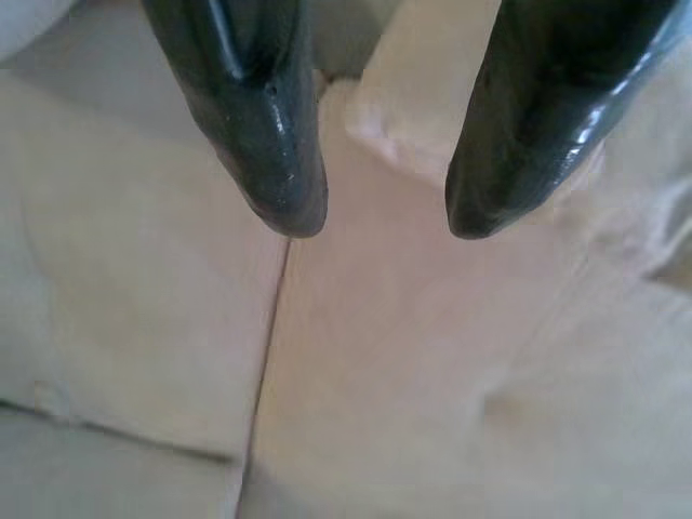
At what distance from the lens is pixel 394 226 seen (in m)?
0.41

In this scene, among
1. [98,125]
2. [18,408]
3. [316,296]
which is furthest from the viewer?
[18,408]

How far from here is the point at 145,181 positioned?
421 mm

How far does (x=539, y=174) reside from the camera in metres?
0.07

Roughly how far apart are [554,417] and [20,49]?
2.226 feet

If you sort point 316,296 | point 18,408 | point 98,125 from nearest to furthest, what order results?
point 98,125 < point 316,296 < point 18,408

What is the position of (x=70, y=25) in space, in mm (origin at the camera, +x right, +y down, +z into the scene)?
(-228, -199, 352)

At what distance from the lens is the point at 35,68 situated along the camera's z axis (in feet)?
1.20

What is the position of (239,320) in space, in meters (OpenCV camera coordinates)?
(-0.132, 0.068, 0.531)

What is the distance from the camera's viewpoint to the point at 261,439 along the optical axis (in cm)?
73.4

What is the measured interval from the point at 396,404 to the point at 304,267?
23.6 cm

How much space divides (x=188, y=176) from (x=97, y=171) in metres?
0.09

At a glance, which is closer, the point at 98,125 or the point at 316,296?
the point at 98,125

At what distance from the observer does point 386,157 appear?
0.36 meters

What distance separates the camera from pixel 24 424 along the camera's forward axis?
803 millimetres

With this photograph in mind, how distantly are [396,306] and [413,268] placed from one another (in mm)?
55

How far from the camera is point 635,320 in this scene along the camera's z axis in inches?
17.20

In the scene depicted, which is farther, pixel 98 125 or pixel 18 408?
pixel 18 408

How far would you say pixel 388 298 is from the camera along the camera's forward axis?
0.47m

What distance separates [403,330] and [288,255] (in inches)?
6.13

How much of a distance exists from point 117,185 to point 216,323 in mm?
199

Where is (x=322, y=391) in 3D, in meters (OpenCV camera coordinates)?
(-0.032, 0.171, 0.583)

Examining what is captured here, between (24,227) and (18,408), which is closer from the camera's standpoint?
(24,227)
